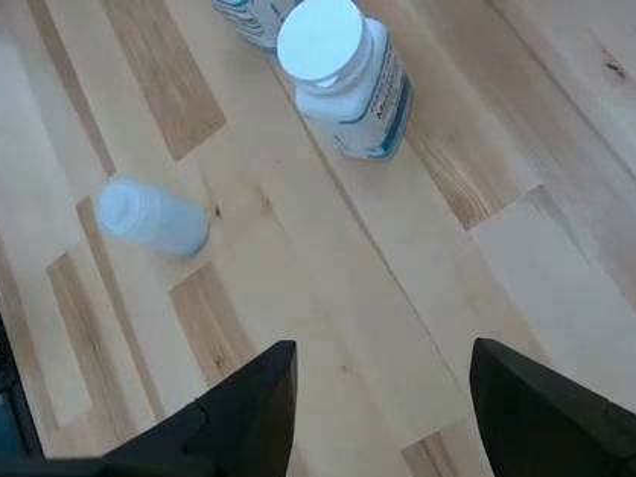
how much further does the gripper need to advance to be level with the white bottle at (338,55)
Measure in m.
0.127m
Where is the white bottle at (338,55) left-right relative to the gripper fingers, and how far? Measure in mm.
12mm left
